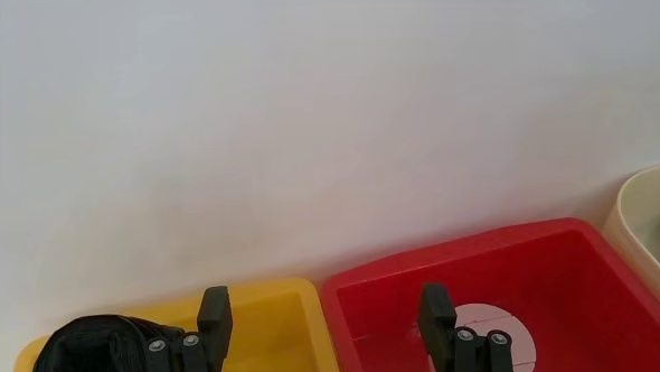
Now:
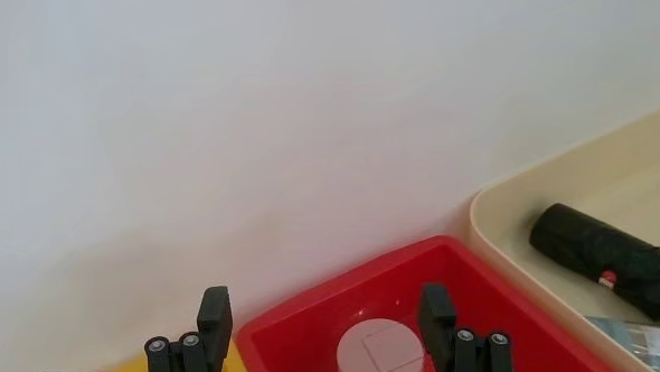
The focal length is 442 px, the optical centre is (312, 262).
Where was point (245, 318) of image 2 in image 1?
[333, 270]
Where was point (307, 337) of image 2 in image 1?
[393, 304]
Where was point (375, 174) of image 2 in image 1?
[521, 128]
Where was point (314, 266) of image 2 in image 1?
[420, 226]
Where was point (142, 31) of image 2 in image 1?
out of view
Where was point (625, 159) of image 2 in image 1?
out of view
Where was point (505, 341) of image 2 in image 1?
on the gripper
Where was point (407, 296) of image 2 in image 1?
[518, 279]
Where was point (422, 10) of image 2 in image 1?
out of view
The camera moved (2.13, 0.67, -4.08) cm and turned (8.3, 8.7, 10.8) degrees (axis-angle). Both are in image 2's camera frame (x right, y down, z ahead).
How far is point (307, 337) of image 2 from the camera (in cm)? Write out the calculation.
In image 1: (393, 304)
Lens distortion: small
Without the rotation = (393, 304) rotated by (-8.3, -8.7, -10.8) degrees = (339, 359)
Shift in x = 339 - 307 = 32 px
Pixels from centre = 339 - 312 = 27 px
Depth = (focal length · move right - pixels from centre · move ahead) / shift = (442 · 2.13 - 27 · (-4.08)) / 32 = (941.46 - (-110.16)) / 32 = 1051.62 / 32 = 32.9 cm
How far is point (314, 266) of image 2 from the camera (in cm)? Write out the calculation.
In image 1: (420, 226)
Lens distortion: small
Without the rotation = (420, 226) rotated by (-8.3, -8.7, -10.8) degrees = (348, 277)
Shift in x = 348 - 314 = 34 px
Pixels from centre = 348 - 312 = 36 px
Depth = (focal length · move right - pixels from centre · move ahead) / shift = (442 · 2.13 - 36 · (-4.08)) / 34 = (941.46 - (-146.88)) / 34 = 1088.34 / 34 = 32.0 cm
